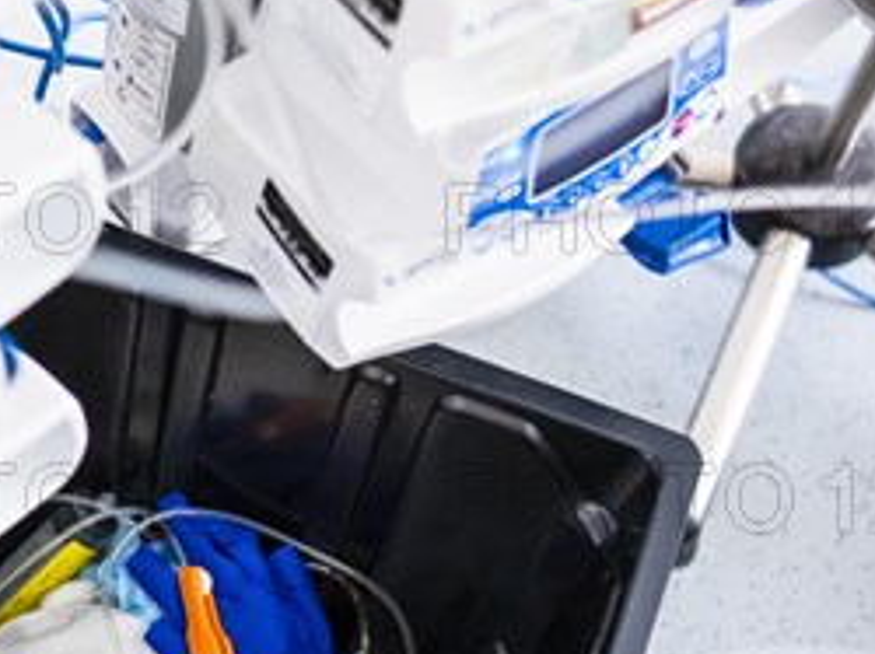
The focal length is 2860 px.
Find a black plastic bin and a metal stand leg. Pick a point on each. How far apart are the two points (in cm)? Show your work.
Black plastic bin: at (495, 631), depth ≈ 142.7 cm
Metal stand leg: at (743, 361), depth ≈ 160.5 cm
Difference in the image plane ≈ 22.2 cm
Depth difference = 160.5 − 142.7 = 17.8 cm
Straight-line distance = √(difference in the image plane² + depth difference²) = √(22.2² + 17.8²) = 28.5 cm
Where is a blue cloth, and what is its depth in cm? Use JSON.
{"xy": [246, 617], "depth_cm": 142.3}
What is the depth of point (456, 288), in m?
1.30
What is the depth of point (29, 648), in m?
1.42
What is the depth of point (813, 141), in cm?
159.5
